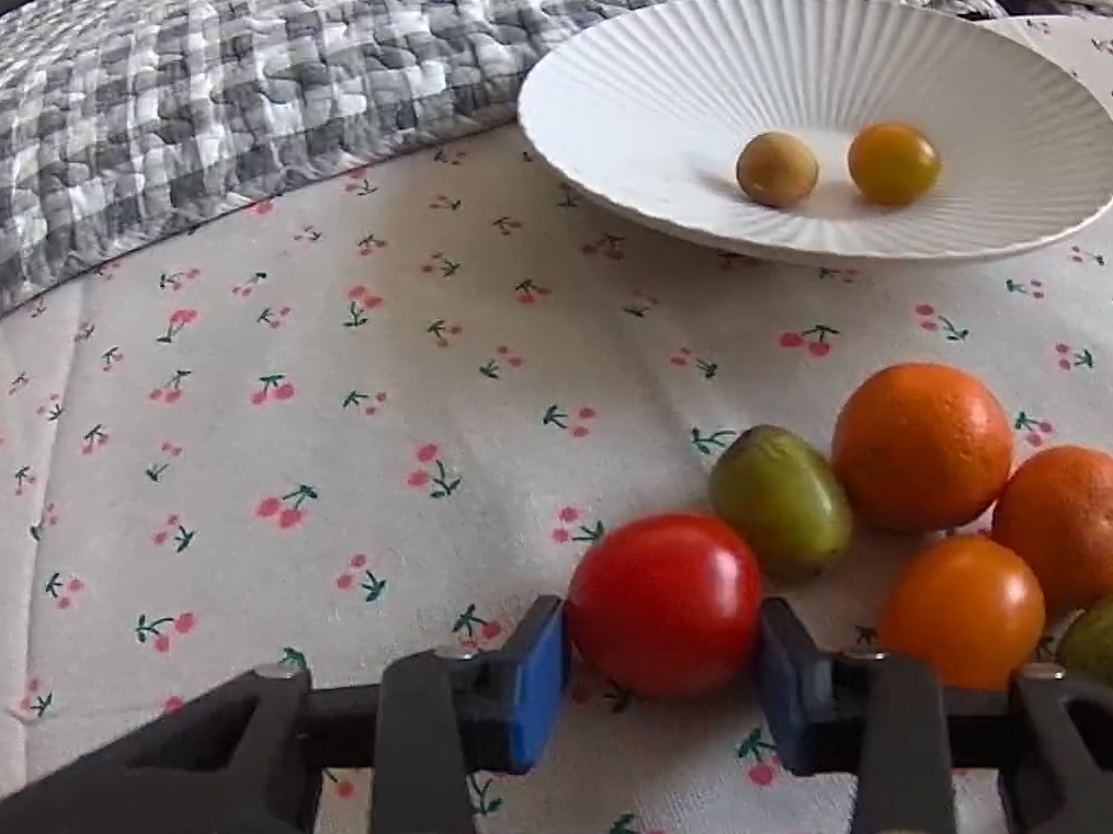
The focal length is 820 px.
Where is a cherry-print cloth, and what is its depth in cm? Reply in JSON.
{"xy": [341, 422], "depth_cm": 22.1}
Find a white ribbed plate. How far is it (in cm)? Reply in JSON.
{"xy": [646, 110], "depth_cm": 29.7}
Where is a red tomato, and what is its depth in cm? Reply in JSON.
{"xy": [663, 600], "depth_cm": 14.0}
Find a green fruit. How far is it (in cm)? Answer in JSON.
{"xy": [773, 486], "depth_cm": 17.3}
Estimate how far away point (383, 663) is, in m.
0.171
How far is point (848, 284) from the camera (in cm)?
25.3
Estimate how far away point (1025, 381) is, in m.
0.222
